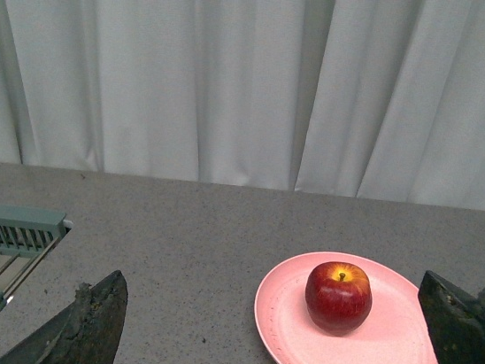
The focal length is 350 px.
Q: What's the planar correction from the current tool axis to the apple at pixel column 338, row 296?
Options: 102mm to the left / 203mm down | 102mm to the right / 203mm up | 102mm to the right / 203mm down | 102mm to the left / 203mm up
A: 102mm to the right / 203mm down
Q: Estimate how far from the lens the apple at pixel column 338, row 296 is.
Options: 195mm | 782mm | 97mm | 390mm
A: 390mm
